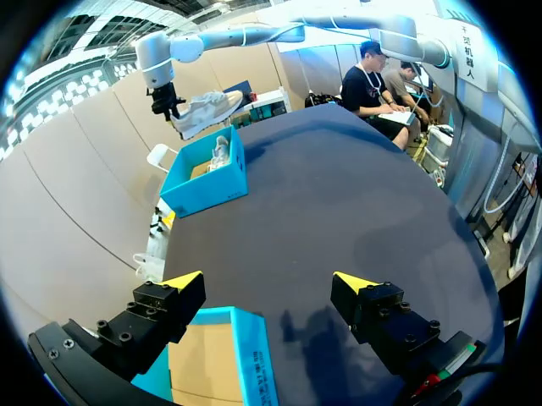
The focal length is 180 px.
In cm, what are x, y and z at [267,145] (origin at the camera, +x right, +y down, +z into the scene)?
(-0.9, -29.4, 82.2)

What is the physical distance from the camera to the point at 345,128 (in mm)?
754

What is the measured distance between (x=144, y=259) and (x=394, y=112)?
2.517m

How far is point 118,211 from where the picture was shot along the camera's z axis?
135.4 cm

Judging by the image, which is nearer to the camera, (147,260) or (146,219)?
(147,260)

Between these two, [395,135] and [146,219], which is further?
[146,219]

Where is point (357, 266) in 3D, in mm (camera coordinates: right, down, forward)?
(204, 137, 359)

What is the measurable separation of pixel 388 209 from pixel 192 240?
24.34 inches

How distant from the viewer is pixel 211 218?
0.604 meters

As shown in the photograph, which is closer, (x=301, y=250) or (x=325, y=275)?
(x=325, y=275)

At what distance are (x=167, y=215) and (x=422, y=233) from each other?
2466 mm

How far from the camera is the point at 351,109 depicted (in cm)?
119.2

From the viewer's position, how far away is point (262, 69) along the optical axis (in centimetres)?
182.7

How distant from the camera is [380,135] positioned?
0.645m

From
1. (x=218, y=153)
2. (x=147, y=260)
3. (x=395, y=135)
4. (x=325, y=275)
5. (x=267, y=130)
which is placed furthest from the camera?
(x=147, y=260)

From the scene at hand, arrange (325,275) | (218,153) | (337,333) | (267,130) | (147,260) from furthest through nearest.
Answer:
(147,260), (267,130), (218,153), (325,275), (337,333)

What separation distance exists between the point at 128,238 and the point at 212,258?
62.22 inches

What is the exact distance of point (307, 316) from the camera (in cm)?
32.3

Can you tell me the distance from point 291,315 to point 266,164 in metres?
0.563

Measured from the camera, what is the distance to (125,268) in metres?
1.192

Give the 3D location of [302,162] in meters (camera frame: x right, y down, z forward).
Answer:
(0.128, -0.170, 0.659)

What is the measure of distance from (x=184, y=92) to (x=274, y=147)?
2.321 meters

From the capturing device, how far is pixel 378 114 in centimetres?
109.7
